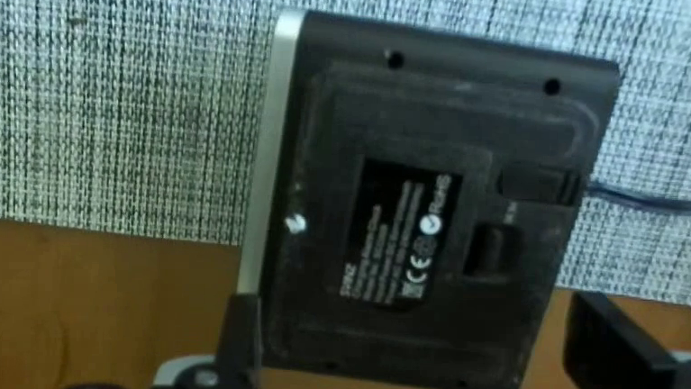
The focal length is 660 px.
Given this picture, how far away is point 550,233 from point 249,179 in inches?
4.13

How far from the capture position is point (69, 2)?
0.202 m

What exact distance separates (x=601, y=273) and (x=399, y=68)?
142mm

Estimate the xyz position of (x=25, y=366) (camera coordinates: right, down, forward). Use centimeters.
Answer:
(-12.7, 6.8, 25.0)

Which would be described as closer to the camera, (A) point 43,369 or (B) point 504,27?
(B) point 504,27

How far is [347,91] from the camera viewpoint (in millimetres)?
151

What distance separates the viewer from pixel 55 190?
22.1cm

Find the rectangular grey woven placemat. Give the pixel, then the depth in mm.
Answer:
[57,107], 212 mm

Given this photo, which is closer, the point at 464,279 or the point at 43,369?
the point at 464,279

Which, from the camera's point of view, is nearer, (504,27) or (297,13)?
(297,13)

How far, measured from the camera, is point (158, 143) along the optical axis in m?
0.219

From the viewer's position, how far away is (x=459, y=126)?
153 millimetres

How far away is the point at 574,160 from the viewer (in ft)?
0.520

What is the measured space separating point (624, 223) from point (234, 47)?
0.150 meters

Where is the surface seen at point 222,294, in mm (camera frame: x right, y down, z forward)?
(-47, 38, 245)

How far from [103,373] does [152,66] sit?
0.412 ft

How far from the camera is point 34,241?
0.230 m

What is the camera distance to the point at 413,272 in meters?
0.161
